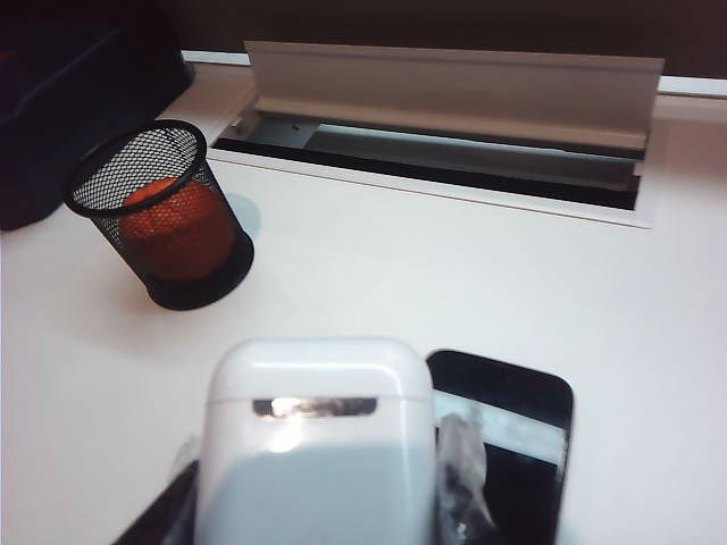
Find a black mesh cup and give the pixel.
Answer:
[170,216]

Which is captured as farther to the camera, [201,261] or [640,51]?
[640,51]

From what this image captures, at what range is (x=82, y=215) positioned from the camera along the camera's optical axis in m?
0.30

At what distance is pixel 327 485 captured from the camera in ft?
0.29

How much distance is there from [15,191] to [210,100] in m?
0.21

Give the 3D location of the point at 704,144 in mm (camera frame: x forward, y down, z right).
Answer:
(379, -92, 245)

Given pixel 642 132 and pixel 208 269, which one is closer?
pixel 208 269

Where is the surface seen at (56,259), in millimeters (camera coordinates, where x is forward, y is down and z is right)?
(432, -9, -261)

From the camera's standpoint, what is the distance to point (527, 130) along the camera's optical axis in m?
0.43

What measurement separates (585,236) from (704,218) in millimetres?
75

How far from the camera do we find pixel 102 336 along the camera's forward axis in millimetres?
366

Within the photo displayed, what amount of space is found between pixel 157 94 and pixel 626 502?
54.8 cm

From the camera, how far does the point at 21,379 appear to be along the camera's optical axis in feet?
1.16

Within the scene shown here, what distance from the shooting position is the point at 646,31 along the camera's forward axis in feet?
1.24

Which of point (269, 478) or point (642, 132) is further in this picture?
point (642, 132)

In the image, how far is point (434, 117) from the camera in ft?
1.52

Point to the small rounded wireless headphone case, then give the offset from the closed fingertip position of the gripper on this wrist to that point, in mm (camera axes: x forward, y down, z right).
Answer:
[317,454], offset (-7, -5, 0)

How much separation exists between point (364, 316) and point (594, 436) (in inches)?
5.85

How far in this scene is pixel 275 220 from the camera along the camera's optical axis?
41.3cm
